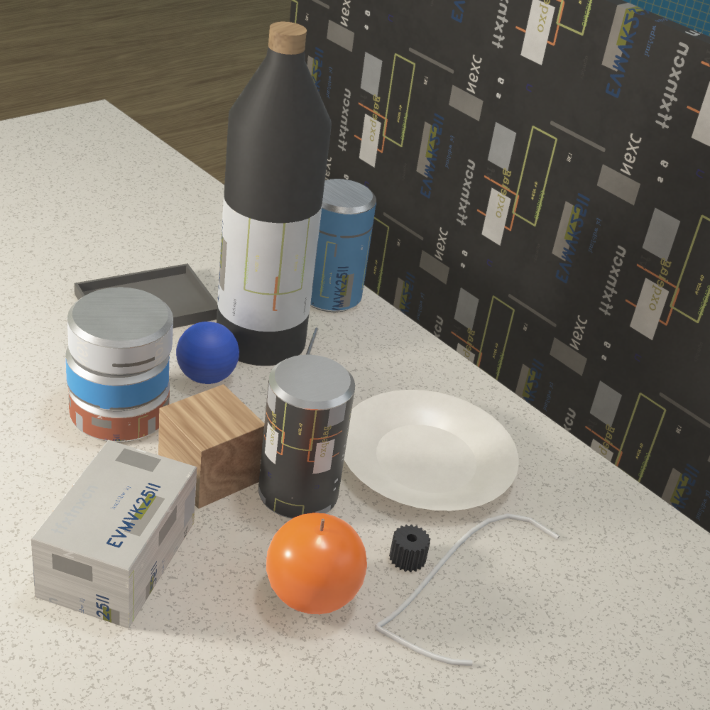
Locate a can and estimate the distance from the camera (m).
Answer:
[304, 435], 0.832 m

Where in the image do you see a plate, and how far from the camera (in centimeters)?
(430,450), 97.2 centimeters

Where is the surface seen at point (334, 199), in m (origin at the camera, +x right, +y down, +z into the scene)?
(-0.020, -0.151, 1.074)

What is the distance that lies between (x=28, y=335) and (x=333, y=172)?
734mm

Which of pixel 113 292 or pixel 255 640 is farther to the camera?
pixel 113 292

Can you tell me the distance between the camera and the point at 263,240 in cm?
96.7

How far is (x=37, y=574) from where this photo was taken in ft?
2.552

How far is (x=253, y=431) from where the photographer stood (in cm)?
87.8

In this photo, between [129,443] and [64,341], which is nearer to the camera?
[129,443]

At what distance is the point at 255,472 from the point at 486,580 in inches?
8.08

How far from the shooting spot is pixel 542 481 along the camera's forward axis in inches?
37.94

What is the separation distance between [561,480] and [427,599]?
19.5cm

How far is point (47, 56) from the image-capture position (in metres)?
3.412

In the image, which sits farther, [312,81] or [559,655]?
[312,81]

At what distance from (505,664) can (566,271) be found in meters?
0.691

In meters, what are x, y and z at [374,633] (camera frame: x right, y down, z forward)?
(0.014, 0.203, 0.806)

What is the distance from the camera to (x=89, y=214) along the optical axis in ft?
4.042

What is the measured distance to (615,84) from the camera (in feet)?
4.081

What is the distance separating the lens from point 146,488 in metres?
0.811
